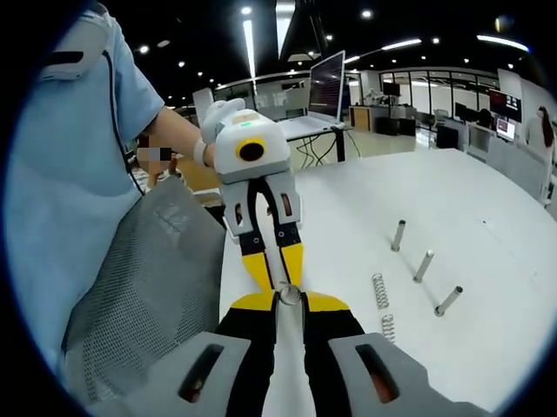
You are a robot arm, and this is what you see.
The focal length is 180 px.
Which is at less depth: the laptop at column 326, row 82 or the spring at column 289, row 294?

spring

Which is at less depth: the point at column 422, row 309 or the point at column 250, row 75?

point at column 422, row 309

Which is at less depth: the point at column 220, row 238 or the point at column 278, row 231?

point at column 278, row 231

Which is at less depth: the point at column 228, row 276 or the point at column 375, row 278?

point at column 375, row 278

